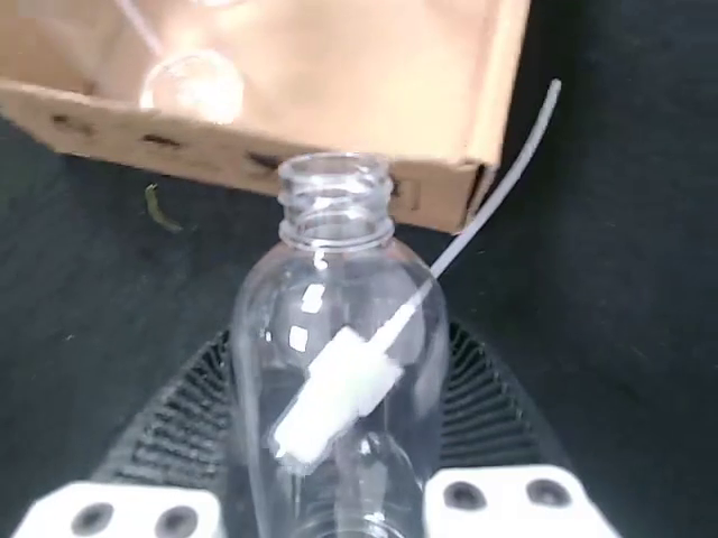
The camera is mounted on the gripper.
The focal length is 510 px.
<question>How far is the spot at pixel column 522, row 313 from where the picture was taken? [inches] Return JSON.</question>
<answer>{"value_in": 6.1}</answer>
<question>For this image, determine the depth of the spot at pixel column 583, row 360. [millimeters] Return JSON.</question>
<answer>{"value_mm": 148}</answer>
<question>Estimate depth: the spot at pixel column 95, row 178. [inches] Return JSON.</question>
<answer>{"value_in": 7.5}</answer>
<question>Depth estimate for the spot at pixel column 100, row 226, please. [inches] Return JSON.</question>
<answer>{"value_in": 7.3}</answer>
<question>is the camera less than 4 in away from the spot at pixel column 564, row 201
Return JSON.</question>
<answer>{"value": false}</answer>
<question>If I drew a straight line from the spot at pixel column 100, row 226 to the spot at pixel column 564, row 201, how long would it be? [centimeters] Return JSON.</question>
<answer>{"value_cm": 16.0}</answer>
